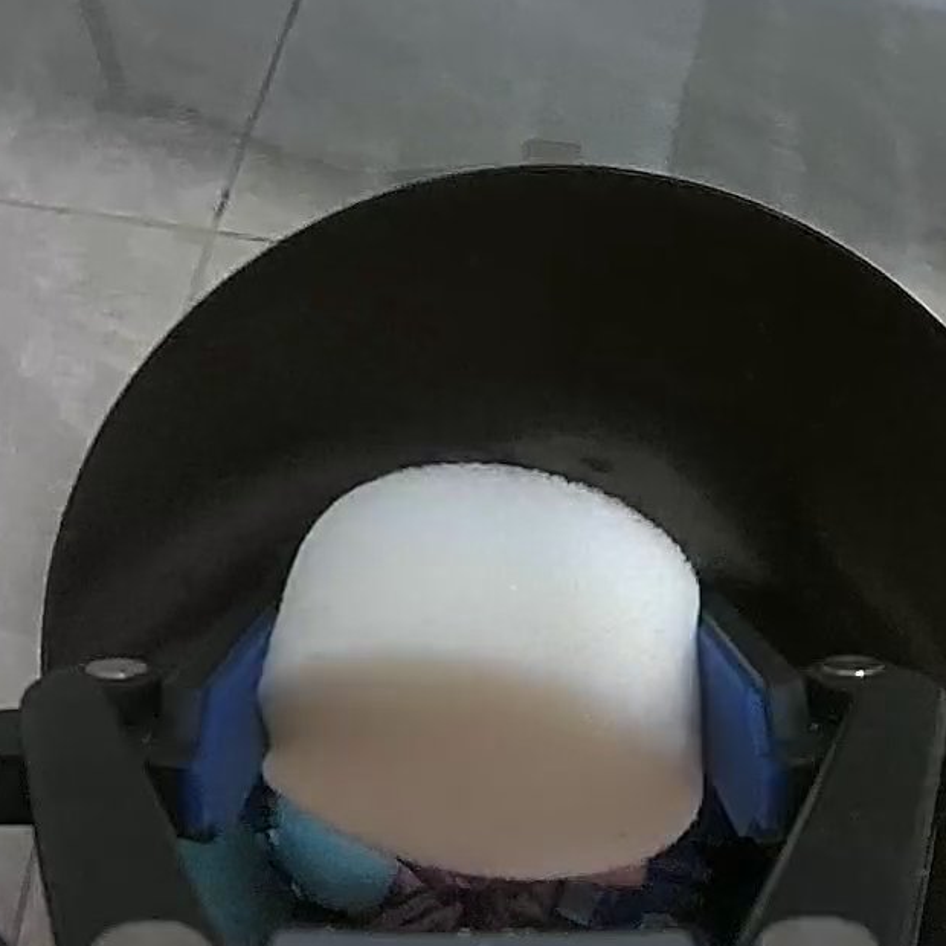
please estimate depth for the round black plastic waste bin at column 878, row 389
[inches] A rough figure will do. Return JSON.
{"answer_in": 10}
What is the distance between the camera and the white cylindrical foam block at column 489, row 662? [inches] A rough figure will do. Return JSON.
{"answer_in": 5}
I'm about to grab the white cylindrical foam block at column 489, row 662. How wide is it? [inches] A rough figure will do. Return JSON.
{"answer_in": 2}
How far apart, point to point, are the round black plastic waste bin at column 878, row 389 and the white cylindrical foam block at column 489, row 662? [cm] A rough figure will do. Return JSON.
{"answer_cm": 18}
